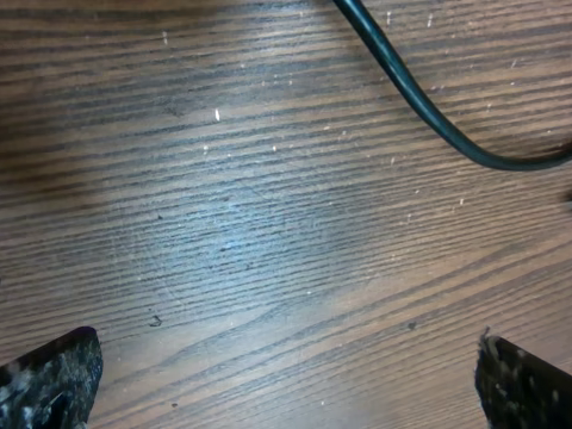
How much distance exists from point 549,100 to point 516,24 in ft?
0.112

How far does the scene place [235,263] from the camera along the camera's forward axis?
5.42 inches

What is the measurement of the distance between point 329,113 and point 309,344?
0.346 ft

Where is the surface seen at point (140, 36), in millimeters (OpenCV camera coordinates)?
(-35, -43, 93)

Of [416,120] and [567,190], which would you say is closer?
[416,120]

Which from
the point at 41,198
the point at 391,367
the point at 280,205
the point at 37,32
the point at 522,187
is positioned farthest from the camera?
the point at 391,367

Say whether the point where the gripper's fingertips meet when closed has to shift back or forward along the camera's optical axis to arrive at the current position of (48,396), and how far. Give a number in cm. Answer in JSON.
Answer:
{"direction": "back", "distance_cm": 1.9}

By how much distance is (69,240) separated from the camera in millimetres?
117

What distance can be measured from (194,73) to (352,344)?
13.8cm

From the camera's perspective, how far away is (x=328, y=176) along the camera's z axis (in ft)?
0.418

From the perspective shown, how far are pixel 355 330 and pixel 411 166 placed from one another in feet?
0.271

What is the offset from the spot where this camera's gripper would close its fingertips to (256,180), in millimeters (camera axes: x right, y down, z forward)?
(-10, -45, 27)

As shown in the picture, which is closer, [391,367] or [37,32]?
[37,32]

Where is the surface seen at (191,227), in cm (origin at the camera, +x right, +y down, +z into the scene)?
(-3.0, 0.4, 12.5)

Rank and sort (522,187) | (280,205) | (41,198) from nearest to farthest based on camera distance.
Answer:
(41,198) < (280,205) < (522,187)

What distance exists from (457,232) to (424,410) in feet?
0.462

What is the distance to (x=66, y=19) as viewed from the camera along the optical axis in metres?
0.088

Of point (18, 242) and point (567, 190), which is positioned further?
point (567, 190)

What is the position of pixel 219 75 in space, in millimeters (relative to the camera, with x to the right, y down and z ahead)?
(-17, -37, 102)

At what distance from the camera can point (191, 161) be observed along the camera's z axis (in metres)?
0.113

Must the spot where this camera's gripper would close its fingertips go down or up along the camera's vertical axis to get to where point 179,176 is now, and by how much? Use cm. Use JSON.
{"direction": "up", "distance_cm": 4.5}

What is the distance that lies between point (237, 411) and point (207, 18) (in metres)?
0.171

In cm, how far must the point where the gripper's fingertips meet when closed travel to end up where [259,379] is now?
9.4

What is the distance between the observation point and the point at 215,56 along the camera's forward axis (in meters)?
0.099

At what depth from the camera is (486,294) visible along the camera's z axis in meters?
0.186

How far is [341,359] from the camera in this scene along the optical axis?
0.185 metres

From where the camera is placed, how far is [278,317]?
0.519 feet
